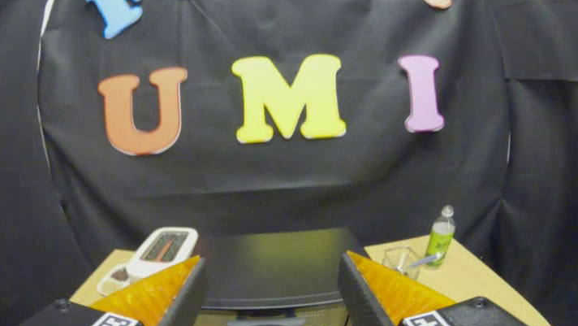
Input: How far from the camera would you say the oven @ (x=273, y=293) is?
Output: Roughly 329 millimeters from the viewpoint.
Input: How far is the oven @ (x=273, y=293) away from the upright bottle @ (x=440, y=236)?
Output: ~460 millimeters
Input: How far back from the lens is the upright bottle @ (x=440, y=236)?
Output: Somewhere near 553 millimeters.
